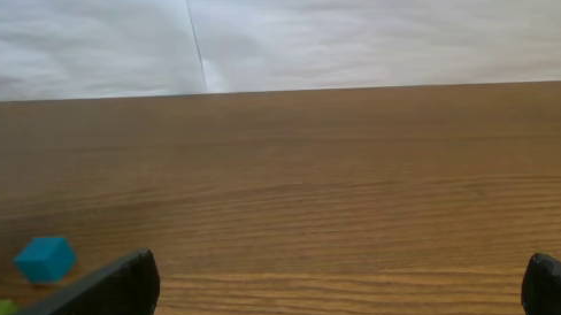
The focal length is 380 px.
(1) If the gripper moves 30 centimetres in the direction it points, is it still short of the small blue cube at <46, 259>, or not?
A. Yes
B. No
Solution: B
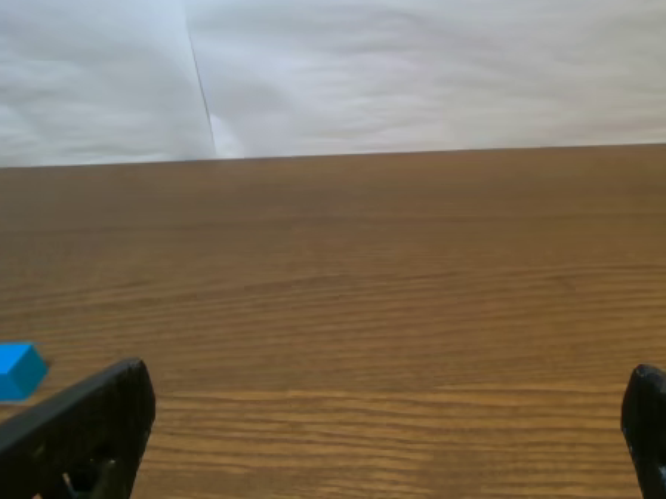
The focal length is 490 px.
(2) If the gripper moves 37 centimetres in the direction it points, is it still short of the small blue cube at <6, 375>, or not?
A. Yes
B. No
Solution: B
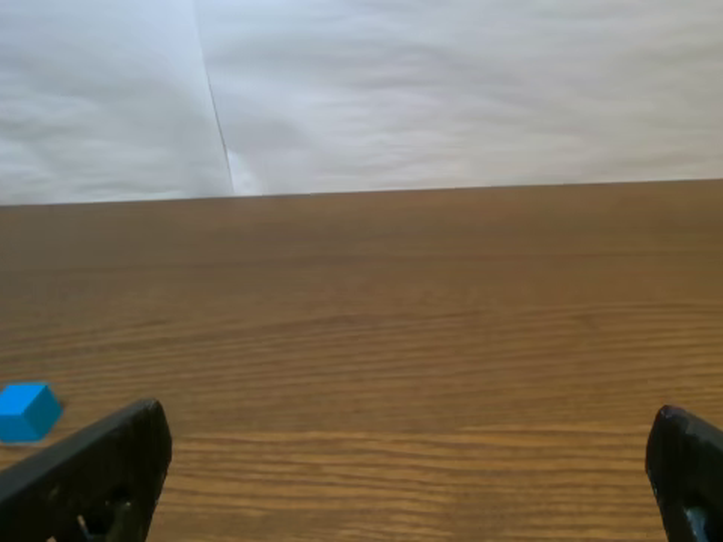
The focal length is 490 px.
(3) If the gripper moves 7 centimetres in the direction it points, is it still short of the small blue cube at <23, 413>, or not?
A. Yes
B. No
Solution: A
